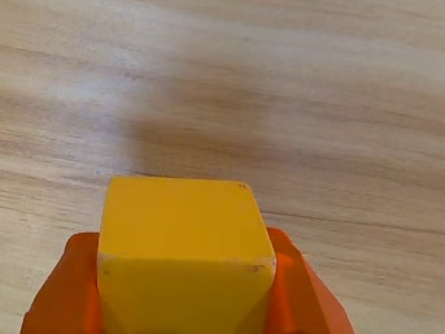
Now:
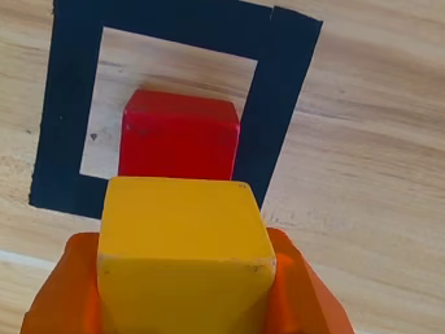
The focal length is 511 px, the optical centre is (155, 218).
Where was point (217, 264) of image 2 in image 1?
moved
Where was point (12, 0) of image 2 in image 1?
out of view
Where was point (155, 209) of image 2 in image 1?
moved
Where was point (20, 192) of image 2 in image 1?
out of view
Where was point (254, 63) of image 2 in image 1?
out of view
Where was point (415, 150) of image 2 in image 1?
[13, 179]
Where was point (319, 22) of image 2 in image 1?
out of view
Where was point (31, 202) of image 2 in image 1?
out of view
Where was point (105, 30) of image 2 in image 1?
out of view
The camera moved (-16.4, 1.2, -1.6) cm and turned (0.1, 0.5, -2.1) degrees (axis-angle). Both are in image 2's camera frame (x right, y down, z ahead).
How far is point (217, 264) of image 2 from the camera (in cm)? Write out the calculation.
In image 1: it moved, so can't triangulate
Depth ~ 11.2 cm
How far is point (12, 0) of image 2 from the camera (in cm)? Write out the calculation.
In image 1: out of view, so can't triangulate
Depth ~ 19.8 cm
